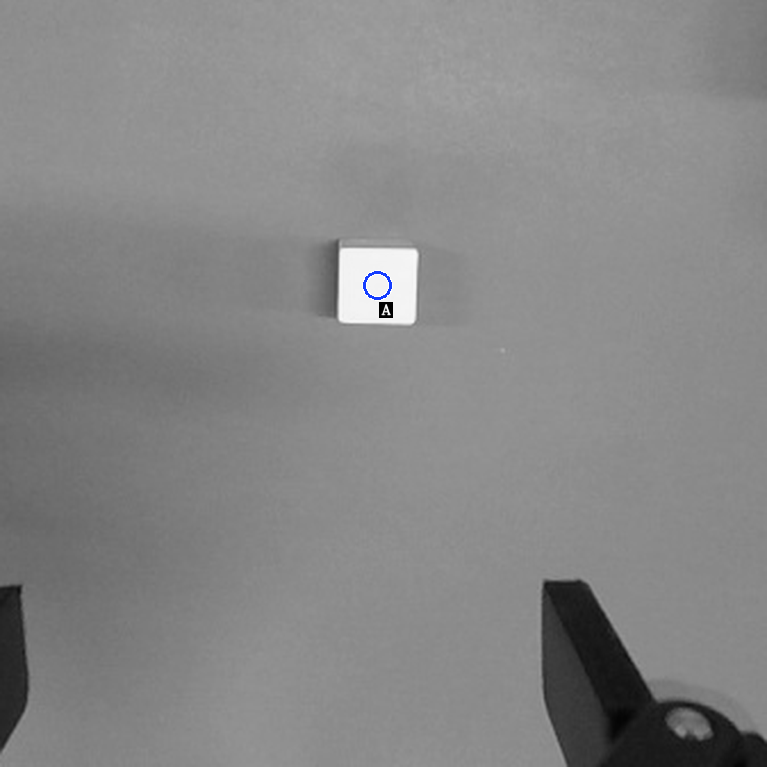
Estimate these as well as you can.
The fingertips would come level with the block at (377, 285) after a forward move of 40.7 cm.
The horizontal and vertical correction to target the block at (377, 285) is 3.7 cm right and 0.8 cm up.
